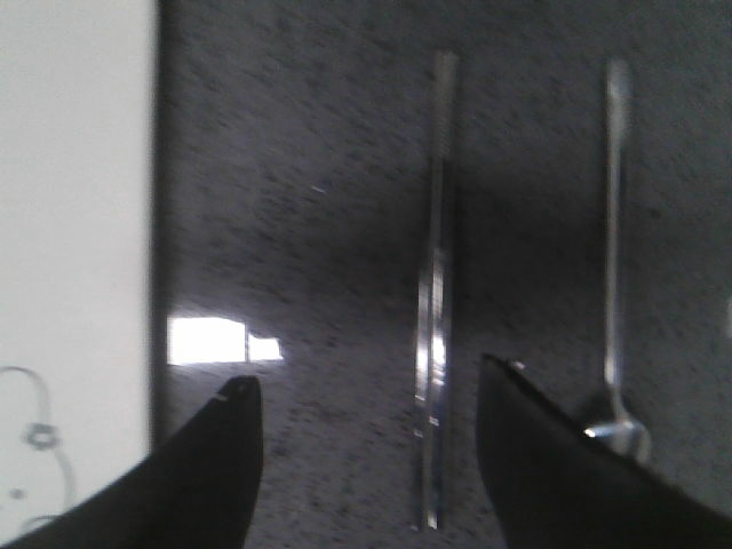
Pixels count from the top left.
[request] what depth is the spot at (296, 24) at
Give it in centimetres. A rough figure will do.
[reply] 21 centimetres.
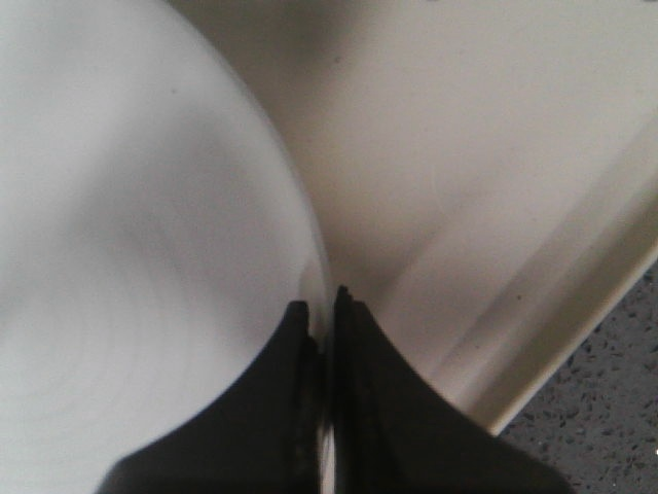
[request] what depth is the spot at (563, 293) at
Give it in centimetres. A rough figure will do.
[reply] 14 centimetres.
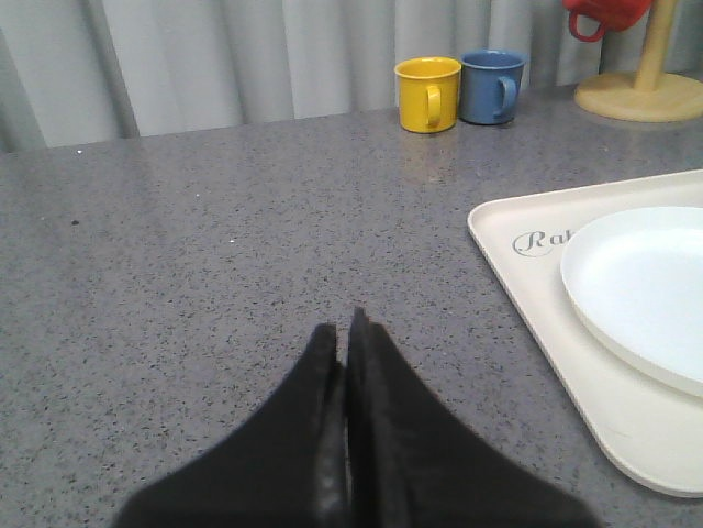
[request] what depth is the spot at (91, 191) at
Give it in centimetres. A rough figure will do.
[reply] 57 centimetres.
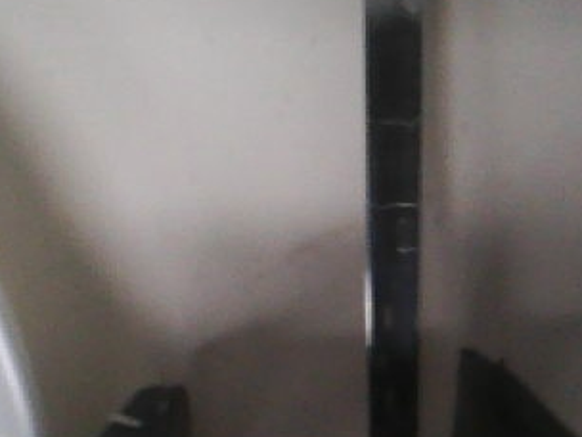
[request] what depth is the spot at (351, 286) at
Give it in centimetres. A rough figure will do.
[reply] 13 centimetres.
